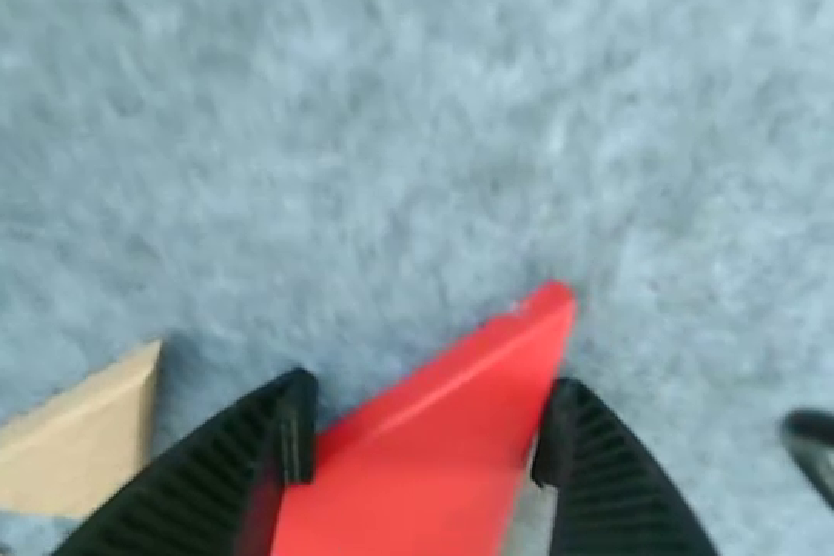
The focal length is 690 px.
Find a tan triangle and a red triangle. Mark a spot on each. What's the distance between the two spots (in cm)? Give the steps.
Tan triangle: pixel (60, 456), depth ≈ 10.5 cm
Red triangle: pixel (393, 533), depth ≈ 11.5 cm
Gap in the image plane ≈ 5.3 cm
Depth gap = 11.5 - 10.5 = 1.0 cm
Straight-line distance = √(gap in the image plane² + depth gap²) = √(5.3² + 1.0²) = 5.4 cm
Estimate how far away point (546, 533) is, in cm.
12.9
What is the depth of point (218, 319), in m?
0.104
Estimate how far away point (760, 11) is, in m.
0.082
